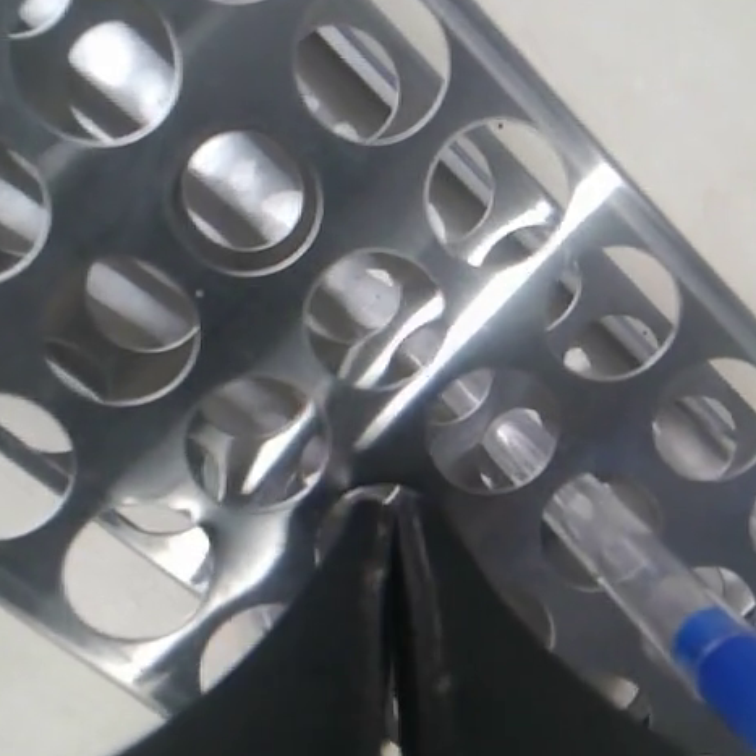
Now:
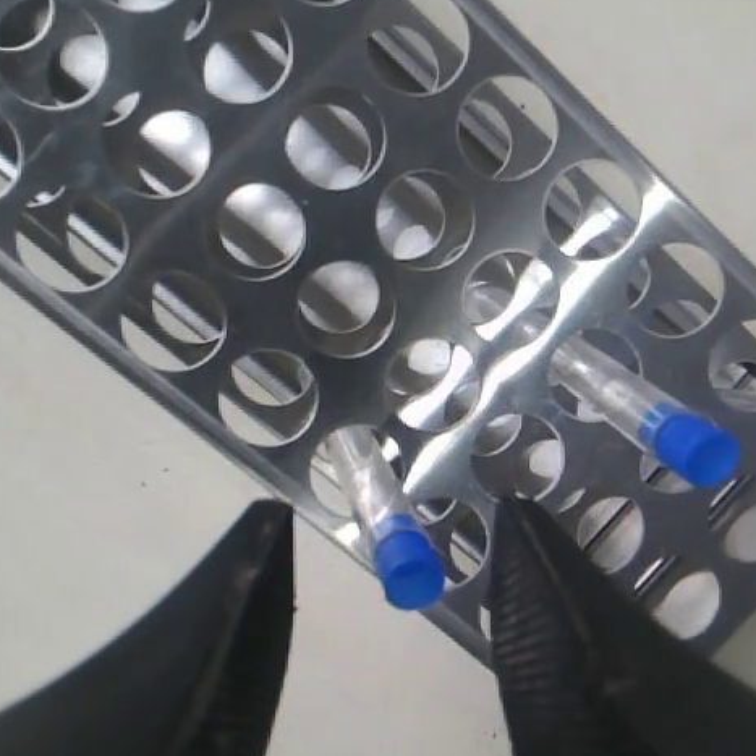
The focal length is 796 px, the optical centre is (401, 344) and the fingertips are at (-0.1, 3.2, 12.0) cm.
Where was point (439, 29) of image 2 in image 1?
[408, 41]
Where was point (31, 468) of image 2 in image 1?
out of view
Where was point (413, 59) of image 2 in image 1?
[371, 66]
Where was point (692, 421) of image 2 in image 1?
[753, 648]
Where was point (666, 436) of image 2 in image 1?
[716, 669]
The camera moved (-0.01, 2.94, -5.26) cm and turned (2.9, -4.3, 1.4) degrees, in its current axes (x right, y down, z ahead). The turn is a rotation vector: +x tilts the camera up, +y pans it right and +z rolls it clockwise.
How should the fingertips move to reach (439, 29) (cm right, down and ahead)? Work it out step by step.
Same point in image 1: (408, 41)
Lens distortion: small
With the camera's turn undone = (408, 41) rotated by (-2.9, 4.3, -1.4) degrees = (460, 85)
Disparity in y = 85 - 29 = 56 px
Pixels from centre = 85 - 344 = -259 px
Depth = (focal length × move down - pixels from centre × move ahead) / disparity = (796 × 2.94 - (-259) × (-5.26)) / 56 = (2340.24 - 1362.34) / 56 = 977.9 / 56 = 17.5 cm
Right of the camera = (x - centre x) × depth / focal length = (439 - 401) × 17.5 / 796 = 0.8 cm
Down from the camera = (y - centre y) × depth / focal length = (29 - 344) × 17.5 / 796 = -6.9 cm
Offset = (right, down, depth) - fingertips = (0.8, -6.9, 17.5) - (-0.1, 3.2, 12.0) = (0.9, -10.1, 5.5) cm
Between the fingers? no
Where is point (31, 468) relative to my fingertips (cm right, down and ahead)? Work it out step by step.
Same point in image 1: out of view, so can't triangulate
Estimated depth ≈ 25.4 cm
Right of the camera = (x - centre x) × depth / focal length = (31 - 401) × 25.4 / 796 = -11.8 cm
Down from the camera = (y - centre y) × depth / focal length = (468 - 344) × 25.4 / 796 = 4.0 cm
Offset = (right, down, depth) - fingertips = (-11.8, 4.0, 25.4) - (-0.1, 3.2, 12.0) = (-11.7, 0.8, 13.4) cm
Between the fingers? no
